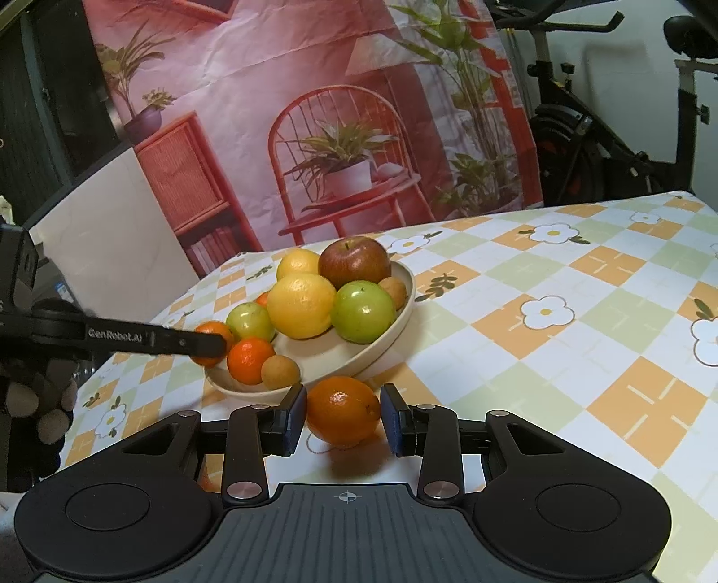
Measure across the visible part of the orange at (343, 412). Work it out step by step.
Actual span ~ 3.2 cm
Edges: (343, 376), (343, 447)
Span in the image = 447 - 376 = 71 px
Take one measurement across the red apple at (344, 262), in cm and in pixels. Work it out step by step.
Actual span ~ 6.2 cm
Edges: (318, 267), (387, 256)
Span in the image = sqrt((387 - 318)**2 + (267 - 256)**2) = 70 px
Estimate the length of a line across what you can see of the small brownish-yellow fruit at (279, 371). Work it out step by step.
Actual span ~ 2.7 cm
Edges: (261, 375), (298, 367)
Span in the image = sqrt((298 - 261)**2 + (375 - 367)**2) = 38 px
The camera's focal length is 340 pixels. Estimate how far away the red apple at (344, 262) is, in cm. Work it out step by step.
Depth = focal length * actual span / span in the image = 340 * 6.2 / 70 = 30.1 cm
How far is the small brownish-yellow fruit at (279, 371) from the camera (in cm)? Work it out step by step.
Depth = focal length * actual span / span in the image = 340 * 2.7 / 38 = 24.2 cm
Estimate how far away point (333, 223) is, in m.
0.963
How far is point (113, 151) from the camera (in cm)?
96.5
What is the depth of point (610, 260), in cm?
21.6
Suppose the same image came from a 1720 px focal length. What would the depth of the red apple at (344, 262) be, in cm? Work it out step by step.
Depth = focal length * actual span / span in the image = 1720 * 6.2 / 70 = 152.3 cm
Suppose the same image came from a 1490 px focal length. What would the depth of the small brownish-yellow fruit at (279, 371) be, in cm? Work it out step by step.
Depth = focal length * actual span / span in the image = 1490 * 2.7 / 38 = 105.9 cm
